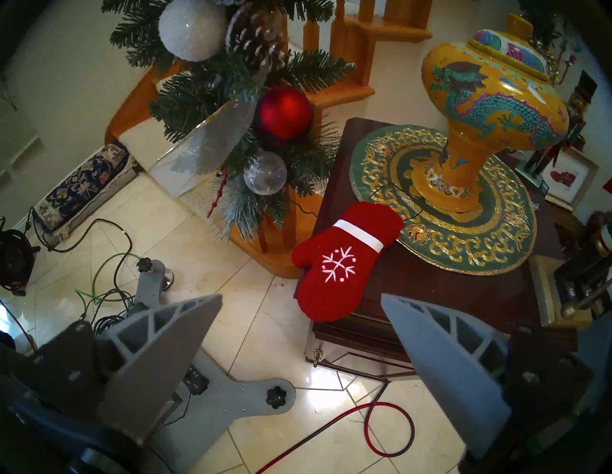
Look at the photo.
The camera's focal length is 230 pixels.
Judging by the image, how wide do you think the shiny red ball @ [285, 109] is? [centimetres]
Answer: Best guess: 7.3 cm.
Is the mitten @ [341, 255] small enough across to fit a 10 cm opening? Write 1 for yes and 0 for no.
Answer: 1
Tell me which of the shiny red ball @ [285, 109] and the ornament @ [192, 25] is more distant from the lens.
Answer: The shiny red ball is further.
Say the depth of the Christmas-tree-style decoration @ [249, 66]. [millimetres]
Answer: It's about 211 mm away.
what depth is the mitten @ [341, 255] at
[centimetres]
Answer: Estimated at 20.8 cm.
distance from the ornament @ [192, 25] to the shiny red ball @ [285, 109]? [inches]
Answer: Just about 5.6 in.
